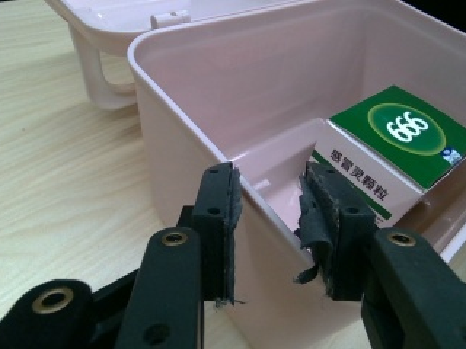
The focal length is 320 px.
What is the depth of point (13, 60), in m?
0.32
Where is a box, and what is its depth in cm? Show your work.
Location: (392, 141)
Opposite edges: (353, 106), (432, 185)
Size in pixels = sqrt((432 - 353)^2 + (185 - 106)^2) = 112 px
True size: about 7.3 cm
Depth = focal length * true size / size in pixels = 320 * 7.3 / 112 = 20.9 cm
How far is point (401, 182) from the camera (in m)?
0.19
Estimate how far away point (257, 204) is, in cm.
8.8
